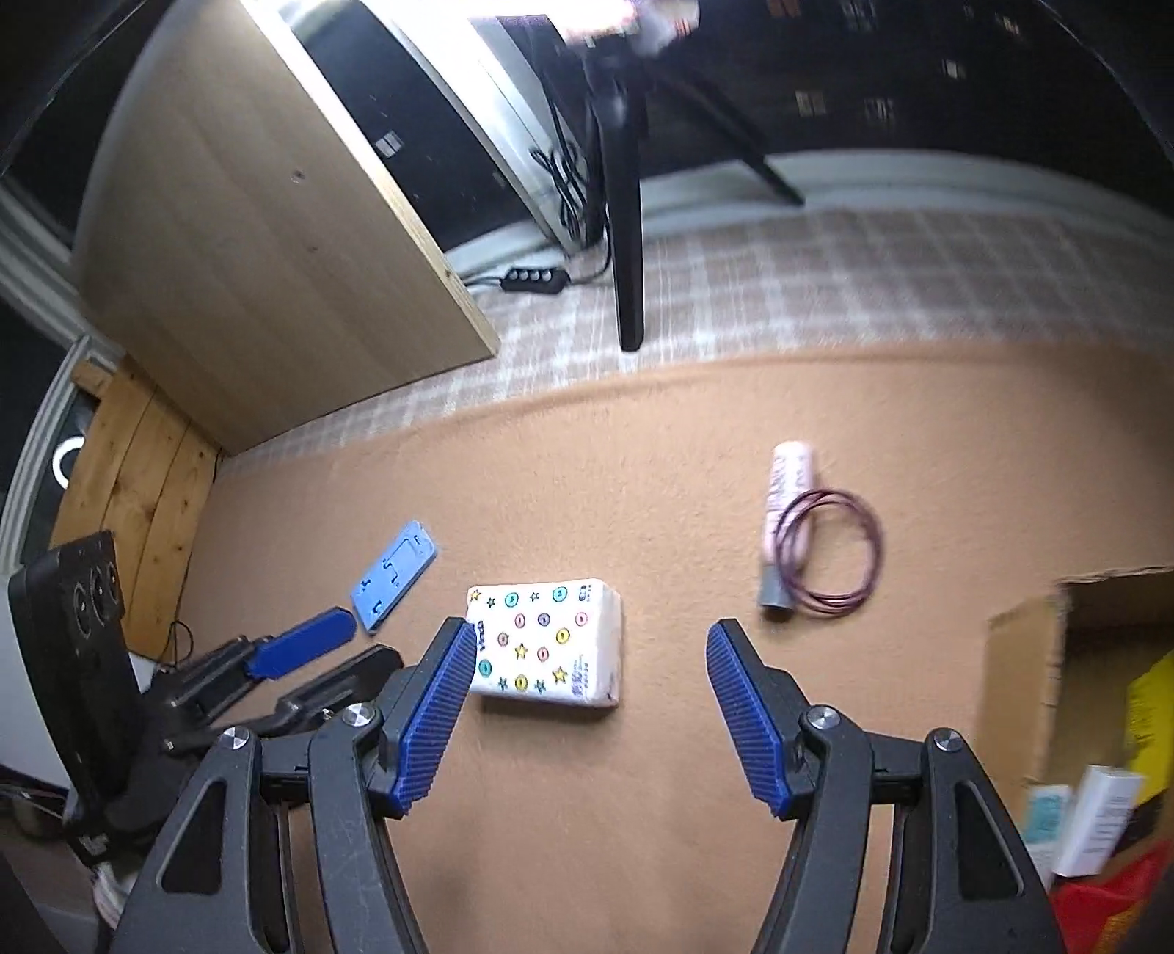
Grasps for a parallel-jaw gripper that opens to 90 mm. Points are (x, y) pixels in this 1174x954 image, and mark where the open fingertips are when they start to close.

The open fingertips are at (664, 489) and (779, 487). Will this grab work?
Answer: No

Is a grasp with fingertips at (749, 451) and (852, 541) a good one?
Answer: Yes

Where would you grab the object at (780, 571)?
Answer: [[741, 529], [862, 531]]

